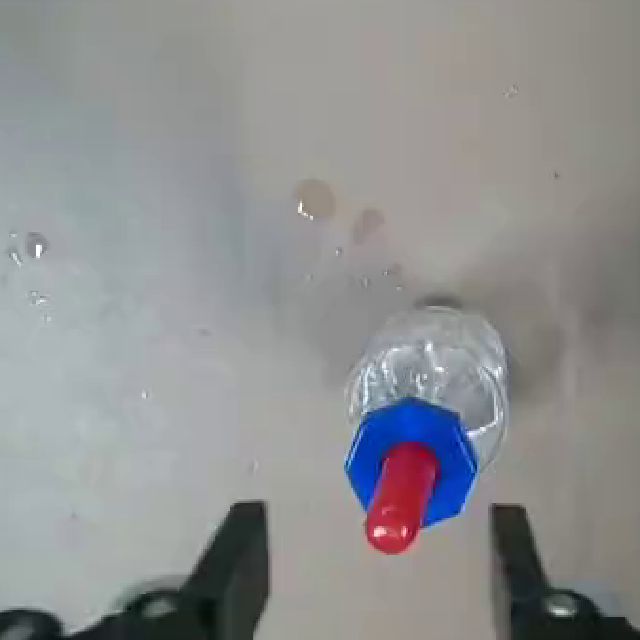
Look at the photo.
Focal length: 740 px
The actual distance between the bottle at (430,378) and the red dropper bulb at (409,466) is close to 2 inches.
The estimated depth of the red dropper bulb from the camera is 8 inches.
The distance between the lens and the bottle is 9 inches.
